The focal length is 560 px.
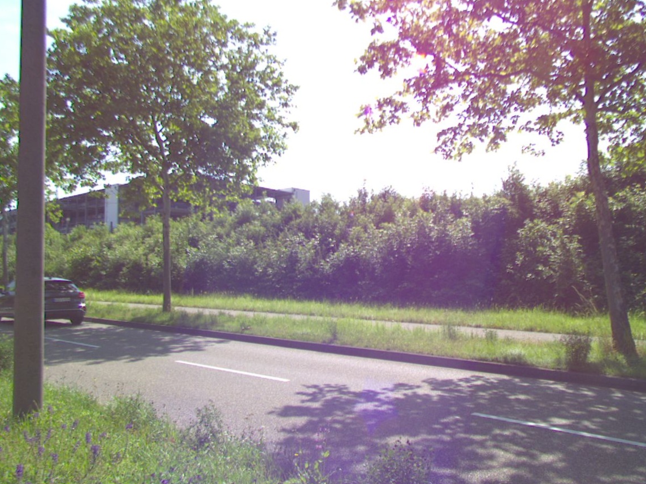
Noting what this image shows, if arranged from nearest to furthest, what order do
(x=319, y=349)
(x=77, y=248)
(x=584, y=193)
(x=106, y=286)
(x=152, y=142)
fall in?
(x=319, y=349)
(x=152, y=142)
(x=584, y=193)
(x=106, y=286)
(x=77, y=248)

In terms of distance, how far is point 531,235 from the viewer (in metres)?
23.9

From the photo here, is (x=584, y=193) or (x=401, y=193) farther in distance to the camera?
(x=401, y=193)

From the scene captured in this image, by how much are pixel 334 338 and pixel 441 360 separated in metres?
3.06

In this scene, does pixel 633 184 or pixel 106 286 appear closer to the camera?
pixel 633 184

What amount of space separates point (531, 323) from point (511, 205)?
12.2m

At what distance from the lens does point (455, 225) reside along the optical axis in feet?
88.1

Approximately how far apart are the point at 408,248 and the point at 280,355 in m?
16.2

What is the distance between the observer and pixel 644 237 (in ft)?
70.6

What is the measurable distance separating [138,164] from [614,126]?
15.6 metres

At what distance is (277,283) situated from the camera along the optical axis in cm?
3184

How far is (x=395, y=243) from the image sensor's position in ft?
86.9

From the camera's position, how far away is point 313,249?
2983 cm

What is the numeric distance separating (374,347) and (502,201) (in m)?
17.0

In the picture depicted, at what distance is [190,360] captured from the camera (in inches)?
420

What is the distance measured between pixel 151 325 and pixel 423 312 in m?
9.58

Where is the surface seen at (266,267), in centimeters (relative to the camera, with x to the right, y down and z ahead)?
(-326, 146, 3281)

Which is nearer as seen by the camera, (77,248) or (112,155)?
(112,155)

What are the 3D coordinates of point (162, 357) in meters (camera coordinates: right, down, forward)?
(-3.17, 2.22, 11.18)

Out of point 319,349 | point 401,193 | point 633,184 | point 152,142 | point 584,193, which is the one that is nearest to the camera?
point 319,349

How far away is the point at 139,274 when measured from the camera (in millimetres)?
41123

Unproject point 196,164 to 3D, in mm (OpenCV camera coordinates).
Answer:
(-3770, -2260, 17078)

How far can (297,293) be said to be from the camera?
30.0 meters
